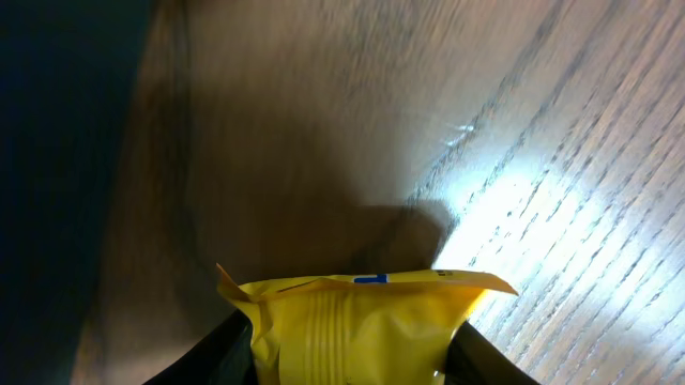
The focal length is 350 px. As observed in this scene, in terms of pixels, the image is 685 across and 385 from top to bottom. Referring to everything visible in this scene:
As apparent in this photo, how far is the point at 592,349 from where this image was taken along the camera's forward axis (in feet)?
0.347

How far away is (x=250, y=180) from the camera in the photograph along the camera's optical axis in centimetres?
8.6

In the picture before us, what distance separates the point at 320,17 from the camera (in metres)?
0.076

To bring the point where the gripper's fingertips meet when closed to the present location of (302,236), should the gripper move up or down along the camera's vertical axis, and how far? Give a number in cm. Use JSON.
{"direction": "up", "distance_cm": 2.2}

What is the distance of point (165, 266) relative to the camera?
0.301 ft

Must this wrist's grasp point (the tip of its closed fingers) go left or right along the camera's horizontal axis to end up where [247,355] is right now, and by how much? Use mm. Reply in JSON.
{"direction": "left", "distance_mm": 20}

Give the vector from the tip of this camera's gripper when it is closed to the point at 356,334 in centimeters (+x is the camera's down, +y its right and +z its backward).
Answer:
(-0.5, 0.3, 2.5)

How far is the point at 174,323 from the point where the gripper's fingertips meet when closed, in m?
0.047

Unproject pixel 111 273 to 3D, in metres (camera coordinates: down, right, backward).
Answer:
(0.021, -0.062, -0.092)

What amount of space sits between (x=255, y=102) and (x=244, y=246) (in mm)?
37

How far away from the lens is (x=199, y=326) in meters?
0.098

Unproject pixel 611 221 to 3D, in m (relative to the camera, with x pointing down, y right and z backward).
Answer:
(0.008, 0.072, -0.093)

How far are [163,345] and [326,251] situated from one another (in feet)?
0.183

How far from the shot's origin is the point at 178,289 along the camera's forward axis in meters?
0.094

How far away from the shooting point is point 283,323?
0.233 ft

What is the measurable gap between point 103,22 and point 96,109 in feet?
0.062

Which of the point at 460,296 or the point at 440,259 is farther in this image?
the point at 440,259

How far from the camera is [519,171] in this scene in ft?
0.289

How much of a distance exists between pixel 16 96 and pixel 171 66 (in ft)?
0.118

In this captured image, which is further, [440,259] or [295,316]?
[440,259]

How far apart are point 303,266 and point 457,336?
42 millimetres

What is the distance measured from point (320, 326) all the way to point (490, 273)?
53mm

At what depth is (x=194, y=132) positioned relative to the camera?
82 mm

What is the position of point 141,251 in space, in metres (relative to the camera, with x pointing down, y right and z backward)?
(0.015, -0.053, -0.090)

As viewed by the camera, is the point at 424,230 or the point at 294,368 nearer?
the point at 294,368
